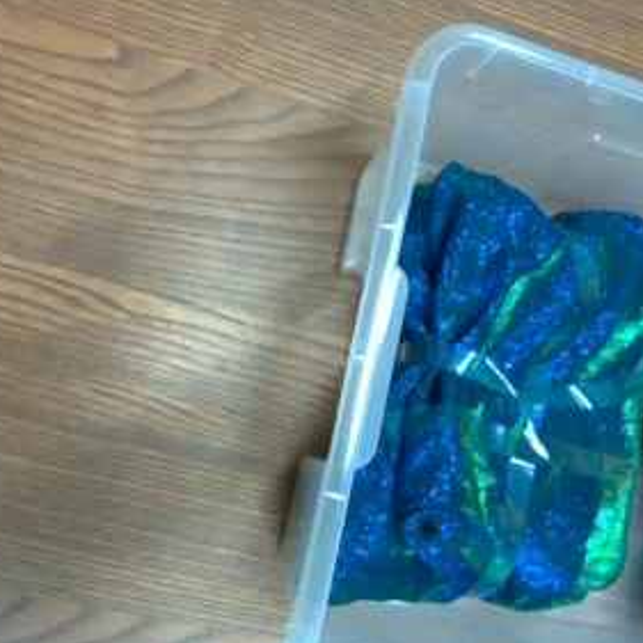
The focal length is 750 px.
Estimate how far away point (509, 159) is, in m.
0.385
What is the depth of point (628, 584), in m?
0.439
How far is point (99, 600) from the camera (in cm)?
37.5
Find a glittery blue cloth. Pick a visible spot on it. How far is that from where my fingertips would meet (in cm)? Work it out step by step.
Where the fingertips would meet: pixel (327, 580), depth ≈ 9.5 cm
Glittery blue cloth: pixel (493, 488), depth ≈ 33.9 cm
Ahead = object depth − fingertip depth = 33.9 − 9.5 = 24.4 cm
Right of the fingertips ≈ 7.3 cm
Down from the fingertips ≈ 4.4 cm
Distance = √(ahead² + right² + down²) = √(24.4² + 7.3² + 4.4²) = 25.8 cm
